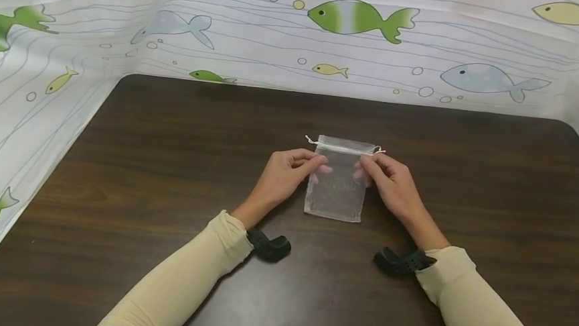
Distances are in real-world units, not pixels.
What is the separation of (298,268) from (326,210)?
0.106 meters

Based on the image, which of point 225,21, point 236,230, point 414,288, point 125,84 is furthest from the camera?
point 125,84

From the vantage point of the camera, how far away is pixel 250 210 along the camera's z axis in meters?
0.449

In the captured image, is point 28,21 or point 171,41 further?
point 171,41

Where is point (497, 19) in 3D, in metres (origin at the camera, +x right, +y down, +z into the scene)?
(0.315, -0.241, 0.460)

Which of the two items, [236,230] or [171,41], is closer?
[236,230]

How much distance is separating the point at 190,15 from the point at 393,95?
0.424m

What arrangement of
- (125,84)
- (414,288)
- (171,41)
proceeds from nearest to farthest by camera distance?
(414,288), (171,41), (125,84)

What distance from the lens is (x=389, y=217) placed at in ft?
1.719

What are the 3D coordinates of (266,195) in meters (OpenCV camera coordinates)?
(-0.034, 0.053, 0.460)

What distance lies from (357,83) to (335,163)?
8.17 inches

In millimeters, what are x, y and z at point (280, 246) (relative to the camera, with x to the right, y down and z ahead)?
(-13, 129, 452)

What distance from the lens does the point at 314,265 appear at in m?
0.467

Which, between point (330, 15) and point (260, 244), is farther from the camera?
point (330, 15)

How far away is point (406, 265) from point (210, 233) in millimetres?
275

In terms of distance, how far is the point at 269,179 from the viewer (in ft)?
1.541

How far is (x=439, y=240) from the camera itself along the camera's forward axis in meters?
0.453

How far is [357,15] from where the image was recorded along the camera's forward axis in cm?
48.4

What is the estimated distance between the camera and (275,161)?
0.489 metres

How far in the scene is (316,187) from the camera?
516 millimetres

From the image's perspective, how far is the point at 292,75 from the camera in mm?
622

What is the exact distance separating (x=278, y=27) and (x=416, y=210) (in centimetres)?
40.1

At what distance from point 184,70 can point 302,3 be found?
1.005 ft
